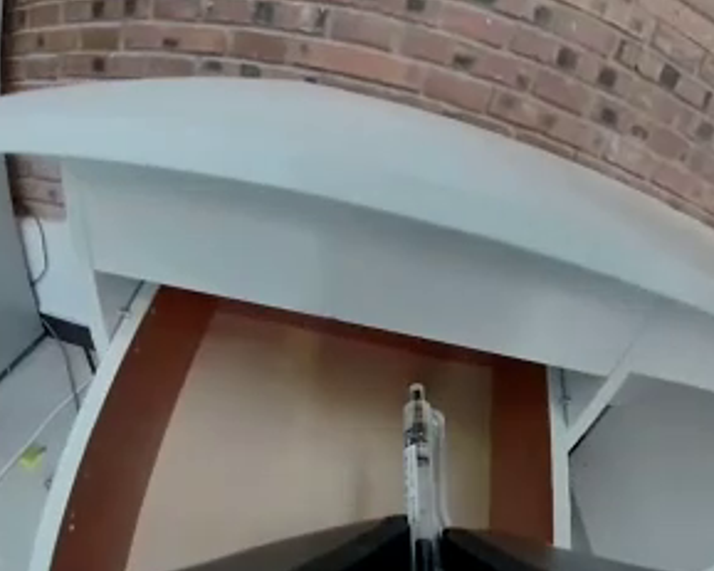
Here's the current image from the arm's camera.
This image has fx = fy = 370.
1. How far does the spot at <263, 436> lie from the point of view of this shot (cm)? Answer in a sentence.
I'd say 28.7 centimeters.
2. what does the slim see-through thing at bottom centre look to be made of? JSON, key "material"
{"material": "plastic"}
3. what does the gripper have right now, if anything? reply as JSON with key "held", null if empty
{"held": "clear pen"}
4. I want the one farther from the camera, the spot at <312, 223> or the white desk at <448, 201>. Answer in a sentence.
It would be the spot at <312, 223>.
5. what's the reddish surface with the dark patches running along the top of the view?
a brick wall
